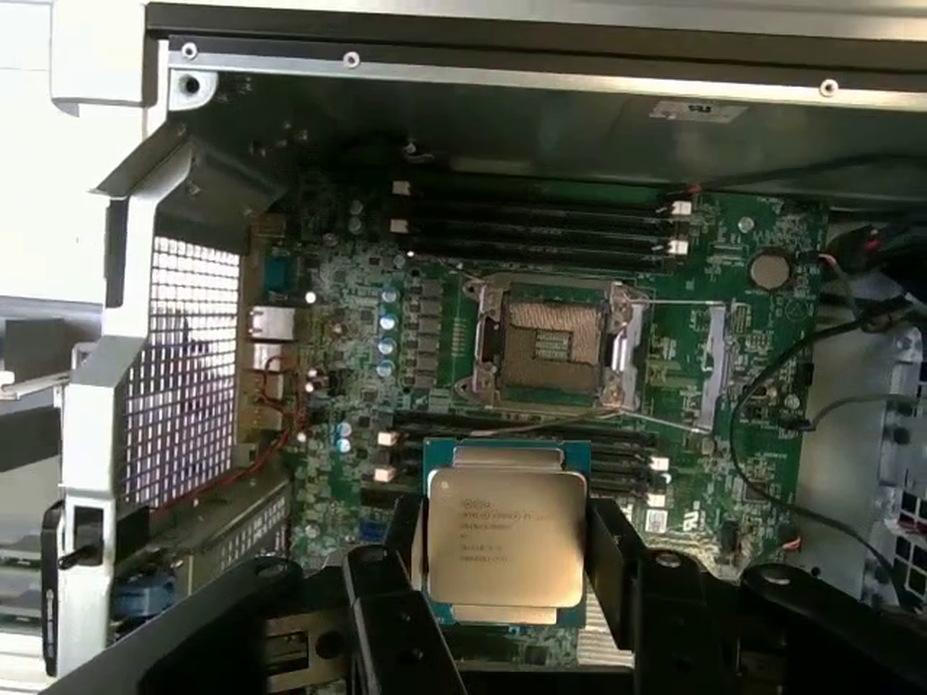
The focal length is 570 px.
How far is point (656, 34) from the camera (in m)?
0.162
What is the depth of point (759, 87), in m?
0.162
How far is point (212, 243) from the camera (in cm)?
26.2
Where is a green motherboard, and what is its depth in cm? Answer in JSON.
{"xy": [342, 369], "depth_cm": 33.2}
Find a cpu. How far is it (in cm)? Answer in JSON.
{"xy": [503, 540], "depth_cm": 13.8}
